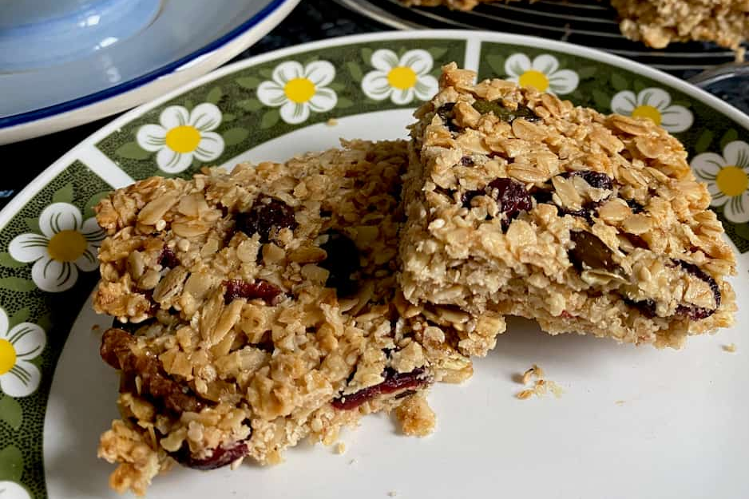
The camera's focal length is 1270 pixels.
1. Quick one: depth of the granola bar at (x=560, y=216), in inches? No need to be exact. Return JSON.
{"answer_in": 9}
